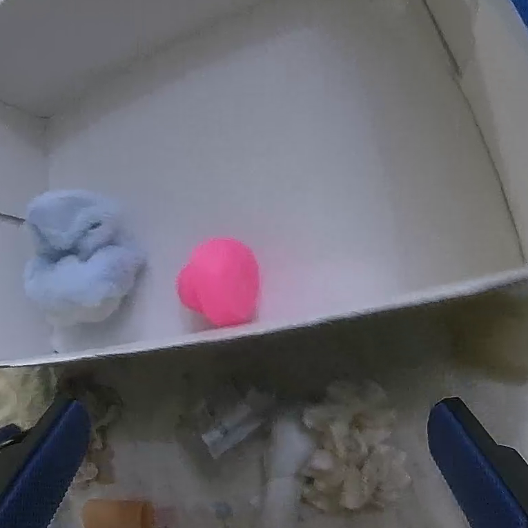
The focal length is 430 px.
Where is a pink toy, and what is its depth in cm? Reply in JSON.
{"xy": [219, 279], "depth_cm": 20.0}
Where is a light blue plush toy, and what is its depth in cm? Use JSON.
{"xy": [81, 270], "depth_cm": 23.3}
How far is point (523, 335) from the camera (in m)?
0.16
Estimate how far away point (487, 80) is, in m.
0.15
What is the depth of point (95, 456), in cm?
24.8
